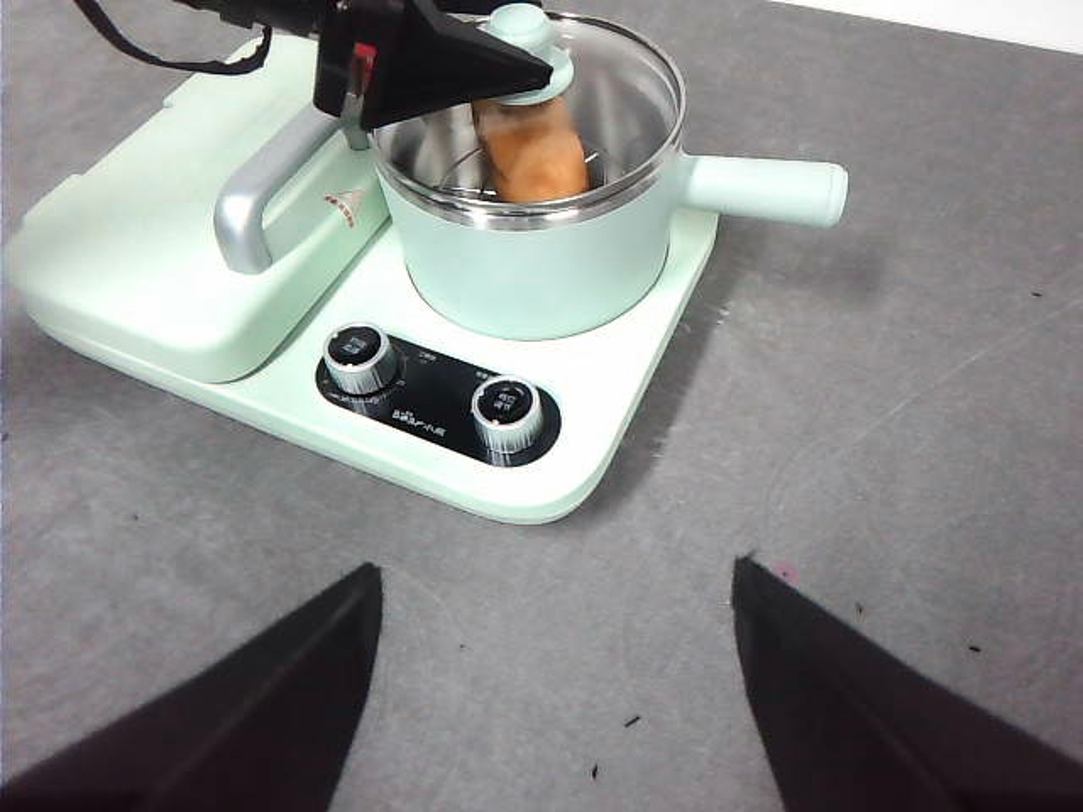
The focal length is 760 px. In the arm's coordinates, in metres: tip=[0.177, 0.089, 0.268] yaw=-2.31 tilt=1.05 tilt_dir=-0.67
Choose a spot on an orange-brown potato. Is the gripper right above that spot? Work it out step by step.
Orange-brown potato: at (533, 151)
Going straight down, the gripper lands: below the image
Offset right in the image ≈ -0.024 m
Offset up in the image ≈ 0.280 m
Image right, in the arm's axes = (cos(yaw), sin(yaw)) = (cos(-2.31), sin(-2.31)) = (-0.674, -0.739)
Image up, in the arm's axes = (-sin(yaw), cos(yaw)) = (0.739, -0.674)
Move = offset right × image right + offset up × image up = -0.024 × (-0.674, -0.739) + 0.280 × (0.739, -0.674) = (0.223, -0.171) m
Target = tip + move = (0.177, 0.089) + (0.223, -0.171) = (0.400, -0.082) m
Distance to move = √(0.223² + (-0.171)²) = 0.281 m
Lined up (within 0.02 m)? 0.281 ≥ 0.02, so no
